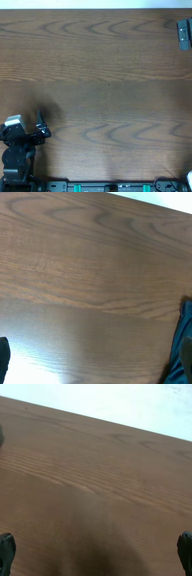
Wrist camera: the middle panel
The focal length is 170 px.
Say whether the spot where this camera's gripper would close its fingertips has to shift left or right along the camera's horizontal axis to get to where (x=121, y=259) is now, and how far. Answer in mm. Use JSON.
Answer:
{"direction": "right", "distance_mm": 74}

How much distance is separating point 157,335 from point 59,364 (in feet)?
0.913

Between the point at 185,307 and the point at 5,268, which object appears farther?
the point at 185,307

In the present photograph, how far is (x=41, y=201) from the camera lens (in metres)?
0.475

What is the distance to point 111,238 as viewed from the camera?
1.638ft

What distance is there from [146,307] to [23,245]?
377 millimetres

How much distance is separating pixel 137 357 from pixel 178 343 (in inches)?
4.86

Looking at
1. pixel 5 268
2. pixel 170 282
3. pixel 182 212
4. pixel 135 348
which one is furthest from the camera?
pixel 182 212

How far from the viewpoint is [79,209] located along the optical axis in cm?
49.2

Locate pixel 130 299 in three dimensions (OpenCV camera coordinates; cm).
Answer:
(9.5, 3.2, 48.8)

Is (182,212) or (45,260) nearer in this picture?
(45,260)

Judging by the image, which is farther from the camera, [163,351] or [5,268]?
[163,351]

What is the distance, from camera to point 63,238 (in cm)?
47.5

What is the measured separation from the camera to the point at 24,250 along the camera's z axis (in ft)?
1.483

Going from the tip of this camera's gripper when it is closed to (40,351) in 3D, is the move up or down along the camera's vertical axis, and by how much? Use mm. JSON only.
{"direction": "down", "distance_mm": 124}

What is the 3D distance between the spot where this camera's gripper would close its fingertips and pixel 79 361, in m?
0.385

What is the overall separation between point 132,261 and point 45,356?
1.142 feet

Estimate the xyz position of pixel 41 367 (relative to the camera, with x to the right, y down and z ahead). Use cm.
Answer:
(-13.6, 19.9, 42.8)

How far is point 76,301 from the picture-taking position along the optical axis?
46.1 cm

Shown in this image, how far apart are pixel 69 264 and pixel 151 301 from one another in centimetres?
25.5

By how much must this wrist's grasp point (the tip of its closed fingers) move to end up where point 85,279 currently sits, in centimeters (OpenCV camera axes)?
(-2.7, -5.8, 37.8)

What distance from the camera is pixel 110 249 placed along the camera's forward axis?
49.5 centimetres

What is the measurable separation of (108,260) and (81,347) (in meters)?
0.246

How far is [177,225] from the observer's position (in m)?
0.544

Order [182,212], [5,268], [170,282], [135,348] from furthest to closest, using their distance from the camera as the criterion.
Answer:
1. [182,212]
2. [170,282]
3. [135,348]
4. [5,268]

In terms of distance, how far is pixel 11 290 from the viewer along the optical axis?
17.14 inches

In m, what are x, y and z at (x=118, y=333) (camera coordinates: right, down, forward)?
(0.061, 0.122, 0.472)
